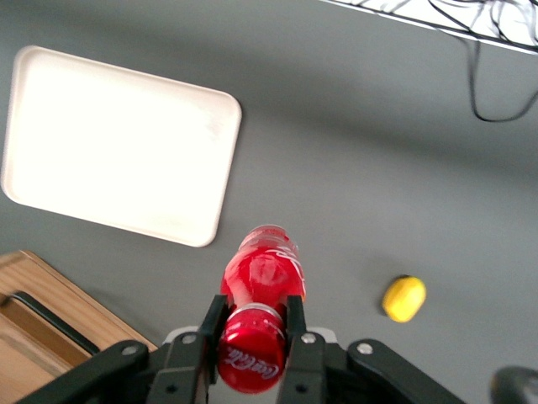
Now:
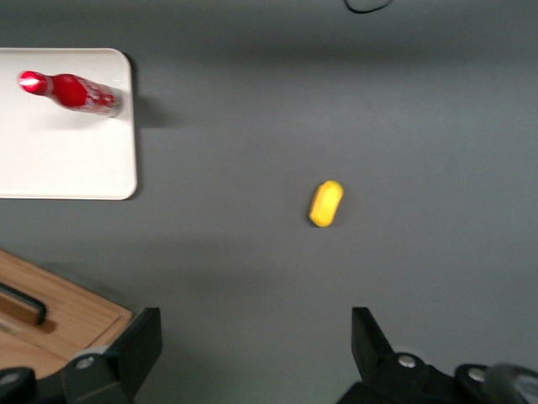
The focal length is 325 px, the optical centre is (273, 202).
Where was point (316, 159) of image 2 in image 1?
[403, 251]
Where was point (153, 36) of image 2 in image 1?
[272, 91]
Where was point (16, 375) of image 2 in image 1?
on the gripper
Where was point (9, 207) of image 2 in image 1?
[71, 225]
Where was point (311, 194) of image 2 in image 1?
[388, 284]
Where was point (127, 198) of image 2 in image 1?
[202, 246]
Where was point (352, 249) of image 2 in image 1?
[414, 345]
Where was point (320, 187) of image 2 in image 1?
[403, 281]
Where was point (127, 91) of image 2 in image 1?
[231, 137]
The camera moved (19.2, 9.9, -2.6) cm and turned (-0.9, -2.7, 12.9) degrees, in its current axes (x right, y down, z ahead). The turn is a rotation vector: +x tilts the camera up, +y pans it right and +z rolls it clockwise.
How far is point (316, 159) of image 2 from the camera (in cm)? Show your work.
In image 1: (403, 251)
Lens distortion: small
Without the rotation = (403, 251) rotated by (0.9, 2.7, -12.9) degrees = (428, 214)
Shift in x = 428 - 316 = 112 px
Pixels from centre = 428 - 273 = 155 px
Depth = (focal length * move right - pixels from centre * move ahead) / shift = (325 * 19.2 - 155 * (-2.6)) / 112 = (6240 - (-403)) / 112 = 6643 / 112 = 59.3 cm
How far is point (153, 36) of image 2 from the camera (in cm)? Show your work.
In image 1: (272, 91)
Lens distortion: small
Without the rotation = (272, 91) rotated by (0.9, 2.7, -12.9) degrees = (262, 87)
Shift in x = 262 - 153 = 109 px
Pixels from centre = 262 - 273 = -11 px
Depth = (focal length * move right - pixels from centre * move ahead) / shift = (325 * 19.2 - (-11) * (-2.6)) / 109 = (6240 - 28.6) / 109 = 6211.4 / 109 = 57.0 cm
